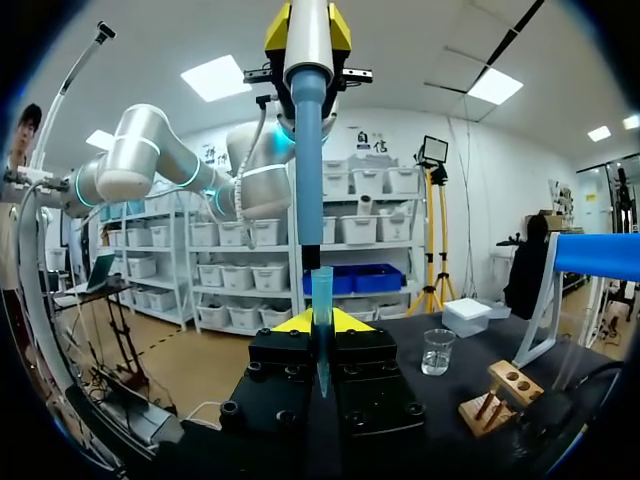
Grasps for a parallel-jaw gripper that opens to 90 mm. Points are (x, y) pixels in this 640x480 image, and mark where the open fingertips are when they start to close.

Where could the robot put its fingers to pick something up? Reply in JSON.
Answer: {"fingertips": [[417, 347], [457, 349]]}

